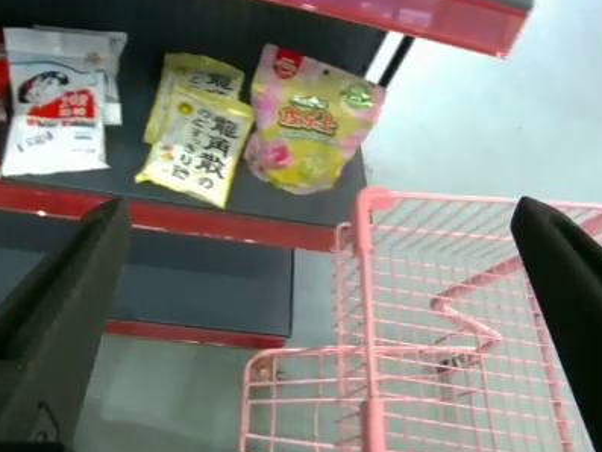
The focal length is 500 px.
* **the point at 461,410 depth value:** 123.2 cm
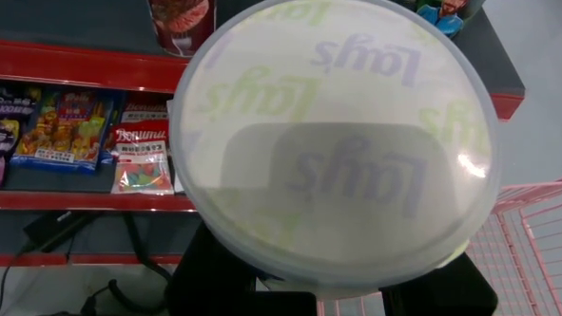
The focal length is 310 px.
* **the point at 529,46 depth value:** 207.2 cm
